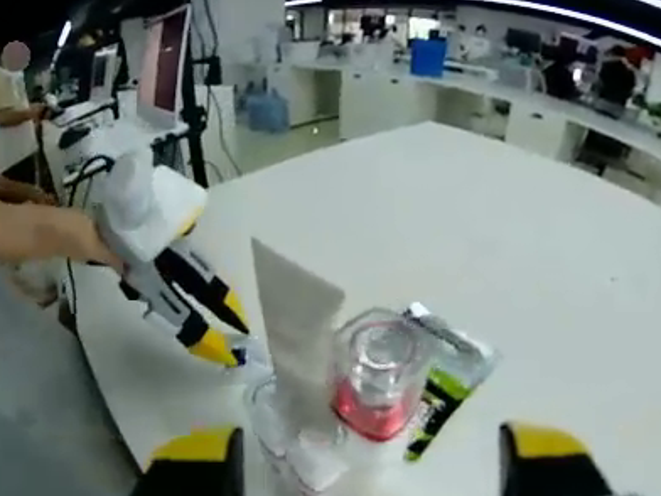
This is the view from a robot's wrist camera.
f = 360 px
Along the viewing direction, how far away is the tube seen at (290,311)?
A) 28.7cm
B) 16.1cm
C) 9.0cm
D) 5.1cm
B)
From where this photo was taken, how far away is the small bottles seen at (287,439)?
A) 9.8cm
B) 16.0cm
B)
I wonder if pixel (591,306) is further away from the camera than pixel (407,240).
A) Yes
B) No
B)
Find the depth of pixel (489,409).
A) 27.0cm
B) 84.9cm
C) 47.9cm
D) 15.2cm
A)
Tell me how much more distant pixel (243,375) is than pixel (432,427).
A) 5.6cm
B) 25.2cm
C) 11.8cm
A)
What depth would a depth sensor at the camera report for pixel (650,323)?
A) 33.0cm
B) 20.6cm
A)
